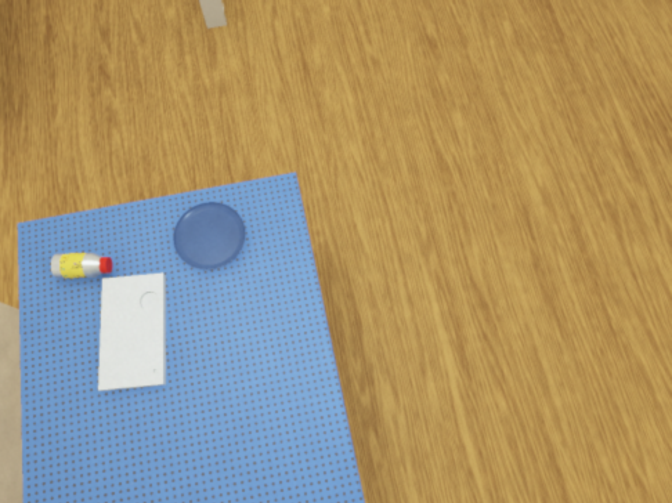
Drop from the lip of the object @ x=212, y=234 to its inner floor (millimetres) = 9
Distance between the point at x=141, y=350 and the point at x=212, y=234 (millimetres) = 248
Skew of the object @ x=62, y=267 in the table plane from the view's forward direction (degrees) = 84
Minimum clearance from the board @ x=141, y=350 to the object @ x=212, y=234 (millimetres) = 41
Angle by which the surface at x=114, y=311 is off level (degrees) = 0
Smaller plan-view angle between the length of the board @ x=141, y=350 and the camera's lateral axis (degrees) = 84
